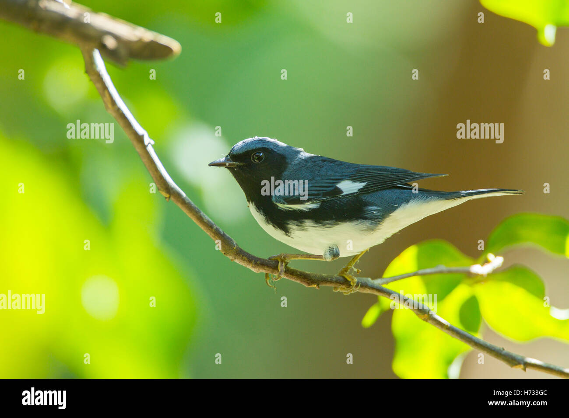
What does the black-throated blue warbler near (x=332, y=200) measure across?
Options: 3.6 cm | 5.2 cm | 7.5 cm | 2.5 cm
5.2 cm
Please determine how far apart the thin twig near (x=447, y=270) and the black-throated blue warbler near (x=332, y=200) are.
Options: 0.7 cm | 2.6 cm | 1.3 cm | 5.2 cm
5.2 cm
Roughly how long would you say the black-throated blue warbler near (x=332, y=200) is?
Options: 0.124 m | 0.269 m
0.124 m
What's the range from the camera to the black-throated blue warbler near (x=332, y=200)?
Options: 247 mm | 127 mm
247 mm
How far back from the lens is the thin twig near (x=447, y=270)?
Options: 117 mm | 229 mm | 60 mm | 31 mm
229 mm
